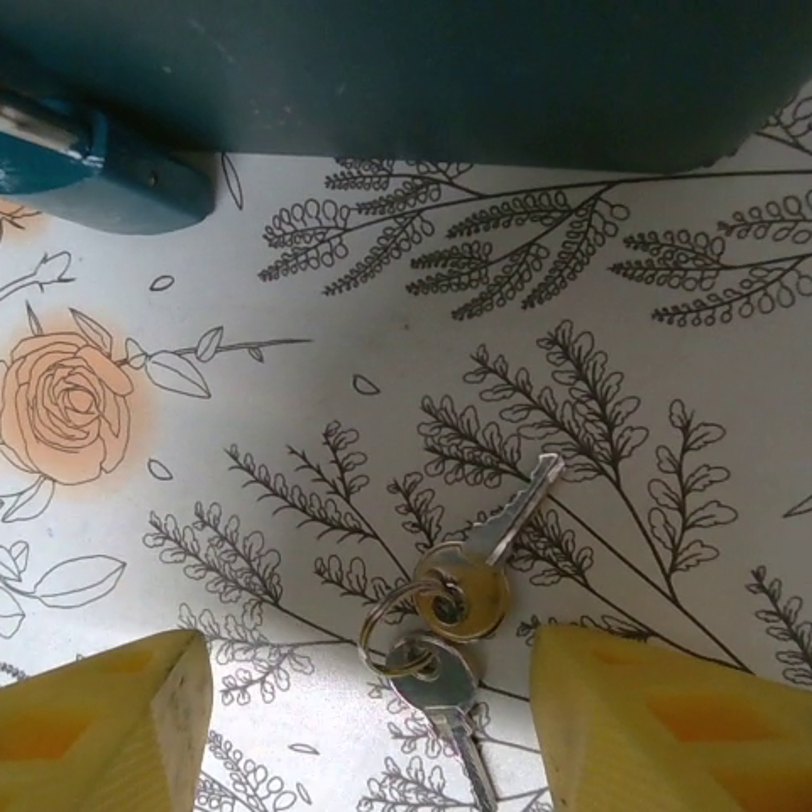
Where does the blue tin at (493, 70) sit, left or right, with respect to the gripper?
right
How far ahead of the fingertips is the padlock at (71, 161), measured along the gripper's pointing direction? (in millimetres) Leave out the unit.
11
What is the separation between the fingertips and the keys at (457, 606)? (in millimetres) Leave out the unit.
14
to reach the padlock at (71, 161) do the jaws go right?
no
